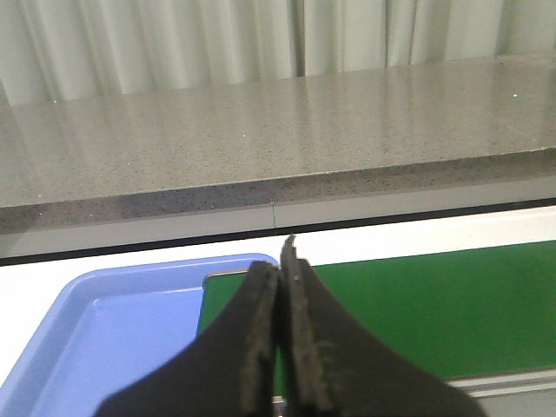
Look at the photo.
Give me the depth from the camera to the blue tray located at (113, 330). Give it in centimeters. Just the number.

48.5

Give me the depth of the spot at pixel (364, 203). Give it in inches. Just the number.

24.6

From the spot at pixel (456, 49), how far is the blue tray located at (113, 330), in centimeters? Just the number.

111.7

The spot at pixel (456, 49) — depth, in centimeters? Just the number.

118.6

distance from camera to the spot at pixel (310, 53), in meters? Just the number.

1.155

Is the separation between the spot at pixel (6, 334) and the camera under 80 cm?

Yes.

